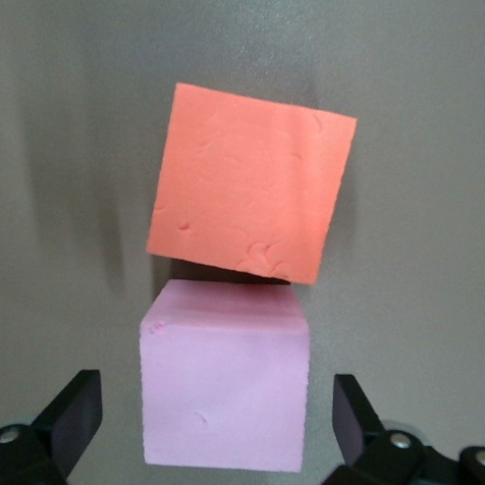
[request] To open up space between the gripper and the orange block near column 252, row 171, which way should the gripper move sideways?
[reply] Left
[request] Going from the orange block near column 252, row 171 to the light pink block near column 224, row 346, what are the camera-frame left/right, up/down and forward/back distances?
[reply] Left 1.0 cm, down 6.2 cm, forward 0.9 cm
